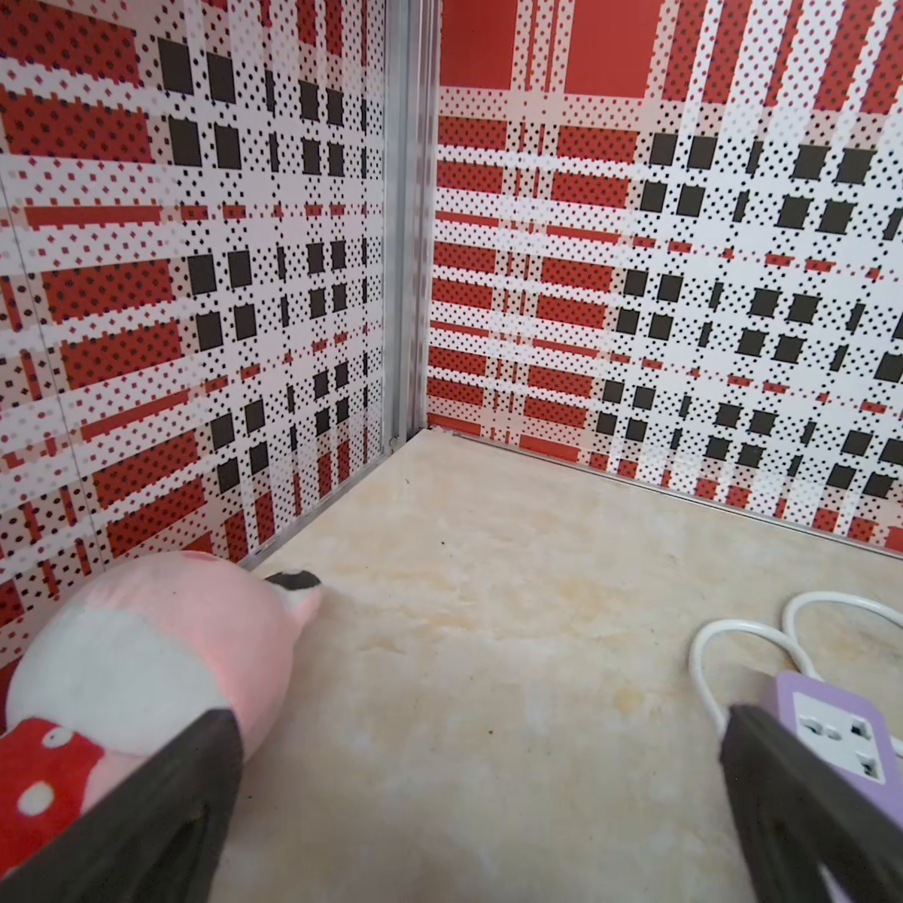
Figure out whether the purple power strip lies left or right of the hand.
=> right
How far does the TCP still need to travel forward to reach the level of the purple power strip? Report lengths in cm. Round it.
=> 10cm
